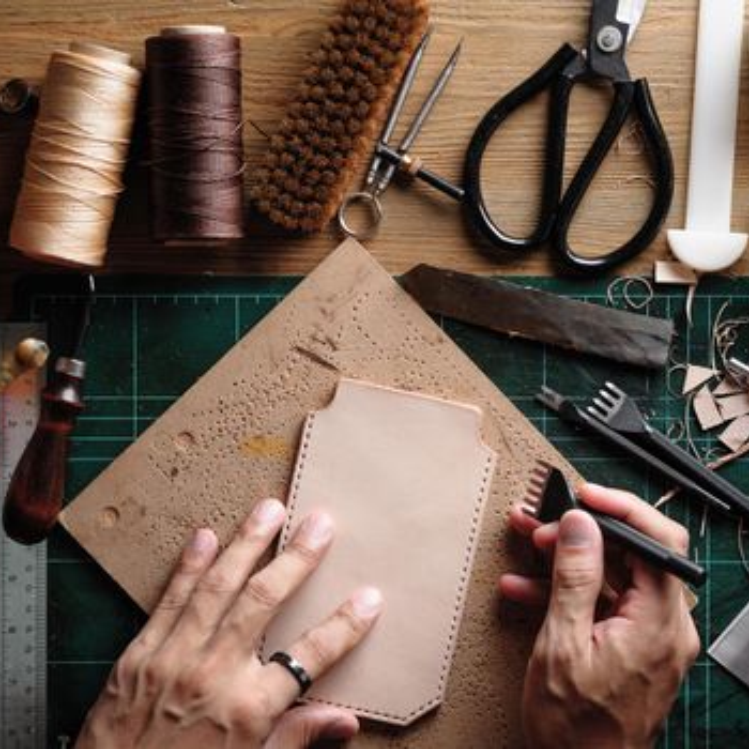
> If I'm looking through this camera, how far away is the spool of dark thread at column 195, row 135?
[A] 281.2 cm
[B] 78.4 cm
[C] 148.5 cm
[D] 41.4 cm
B
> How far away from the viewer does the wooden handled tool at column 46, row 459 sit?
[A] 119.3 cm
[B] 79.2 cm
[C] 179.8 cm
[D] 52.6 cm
B
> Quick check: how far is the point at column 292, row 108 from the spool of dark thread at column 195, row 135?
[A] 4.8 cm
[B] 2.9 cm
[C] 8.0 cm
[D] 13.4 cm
A
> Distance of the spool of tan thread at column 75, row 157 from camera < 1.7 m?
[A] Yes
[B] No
A
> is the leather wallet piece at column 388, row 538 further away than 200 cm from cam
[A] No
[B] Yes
A
